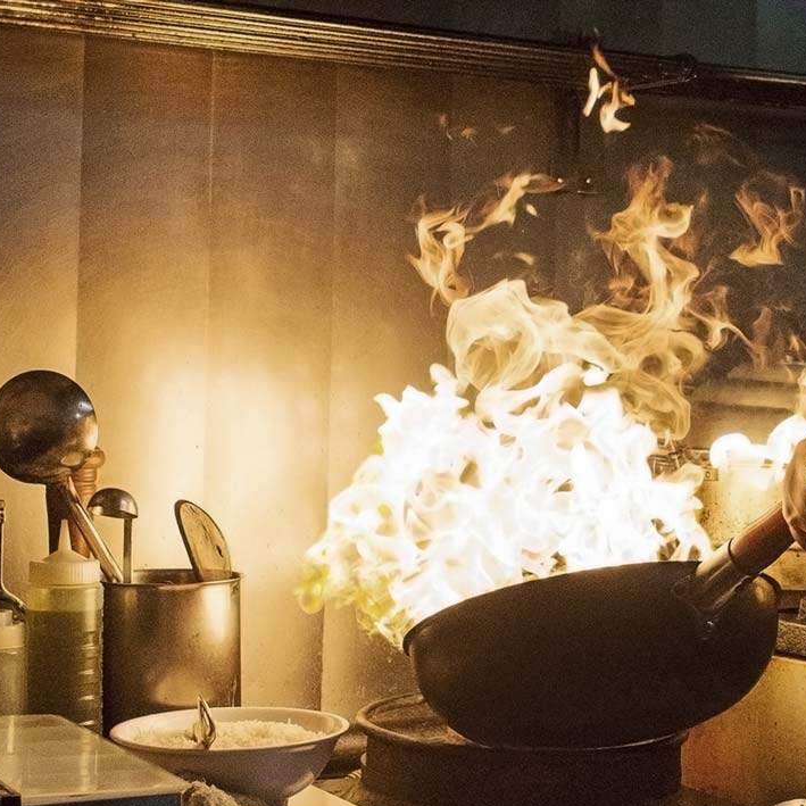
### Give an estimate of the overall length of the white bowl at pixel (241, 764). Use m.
roughly 0.20 m

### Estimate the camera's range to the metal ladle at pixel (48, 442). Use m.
roughly 2.35 m

